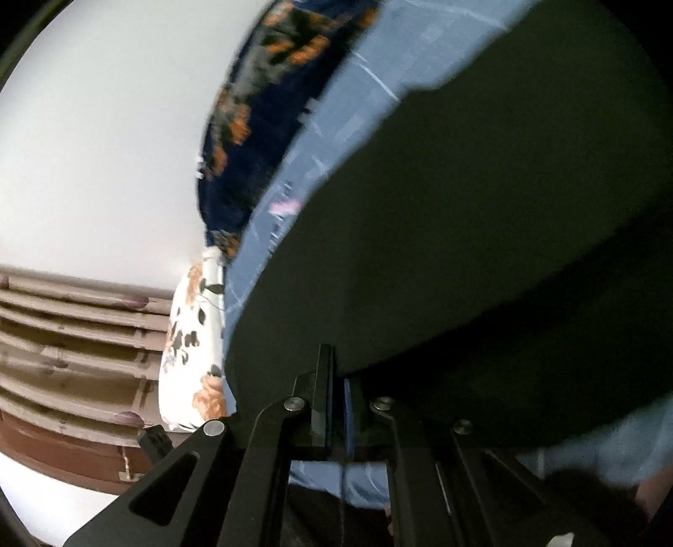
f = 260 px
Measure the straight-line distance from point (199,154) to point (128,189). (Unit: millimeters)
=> 280 millimetres
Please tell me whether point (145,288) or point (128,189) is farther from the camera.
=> Point (145,288)
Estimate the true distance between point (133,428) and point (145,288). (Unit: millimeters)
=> 654 millimetres
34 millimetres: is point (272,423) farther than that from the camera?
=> Yes
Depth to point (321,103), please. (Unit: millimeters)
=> 323 millimetres
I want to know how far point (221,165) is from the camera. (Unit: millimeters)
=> 440 millimetres
